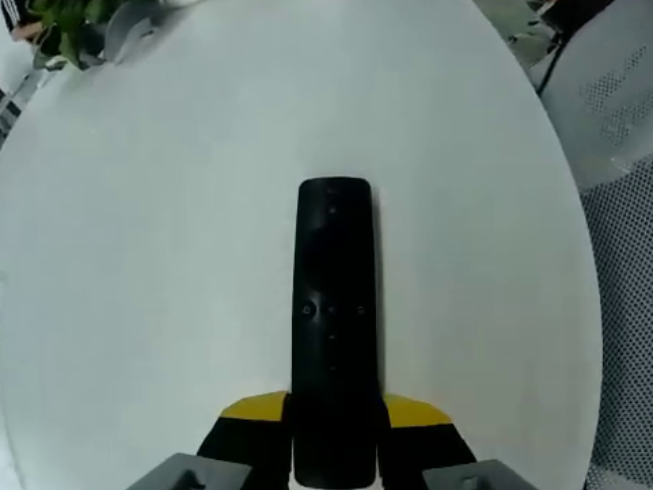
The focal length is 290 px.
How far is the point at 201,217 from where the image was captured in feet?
0.540

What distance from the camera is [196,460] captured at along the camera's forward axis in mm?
53

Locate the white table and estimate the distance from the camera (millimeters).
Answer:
(160,245), 162 millimeters

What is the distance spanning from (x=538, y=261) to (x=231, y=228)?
0.591 feet

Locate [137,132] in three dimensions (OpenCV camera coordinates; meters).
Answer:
(-0.174, -0.104, 0.206)

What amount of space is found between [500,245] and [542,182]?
0.064m

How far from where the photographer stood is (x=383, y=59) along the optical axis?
0.199 m

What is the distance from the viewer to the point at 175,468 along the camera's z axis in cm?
4.8

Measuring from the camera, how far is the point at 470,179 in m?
0.154

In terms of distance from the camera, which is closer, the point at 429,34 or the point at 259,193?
the point at 259,193

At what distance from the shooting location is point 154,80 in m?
0.236

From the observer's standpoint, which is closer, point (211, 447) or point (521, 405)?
point (211, 447)

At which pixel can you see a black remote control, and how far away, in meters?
(333, 323), 0.114 meters

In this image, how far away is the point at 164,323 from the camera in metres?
0.145

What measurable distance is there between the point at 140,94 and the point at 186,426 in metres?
0.311

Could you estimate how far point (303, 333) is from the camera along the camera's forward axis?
0.116m

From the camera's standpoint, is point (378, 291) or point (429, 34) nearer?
point (378, 291)

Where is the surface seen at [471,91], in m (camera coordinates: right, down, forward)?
(0.112, -0.121, 0.180)

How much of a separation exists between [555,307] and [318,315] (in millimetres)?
135
